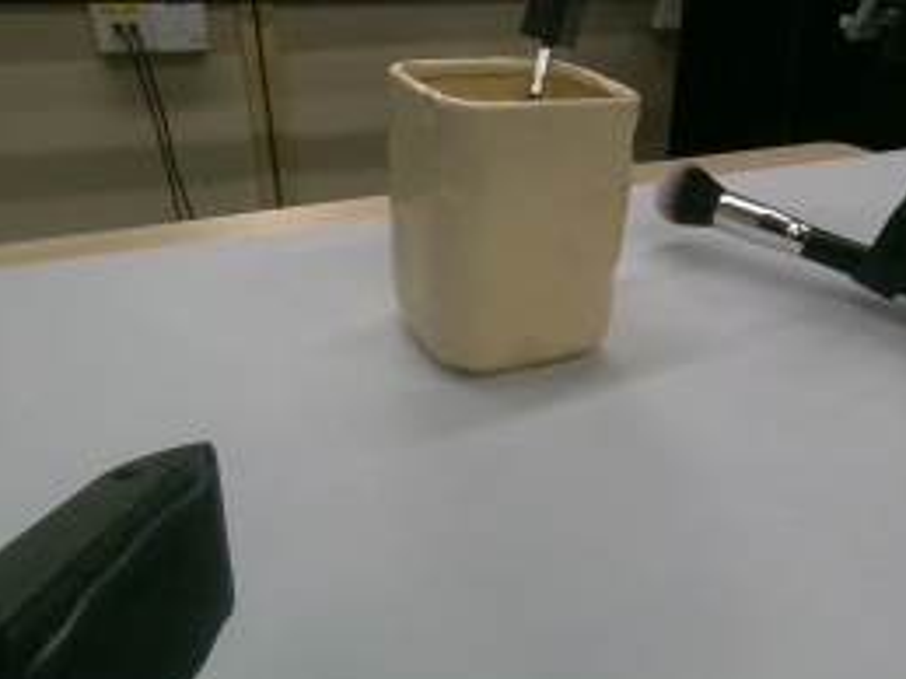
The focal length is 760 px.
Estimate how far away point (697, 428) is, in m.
0.293
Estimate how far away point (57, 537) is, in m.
0.069
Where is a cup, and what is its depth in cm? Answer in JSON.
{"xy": [508, 162], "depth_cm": 26.2}
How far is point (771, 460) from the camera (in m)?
0.280
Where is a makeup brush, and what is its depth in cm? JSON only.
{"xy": [694, 201], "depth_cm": 41.4}
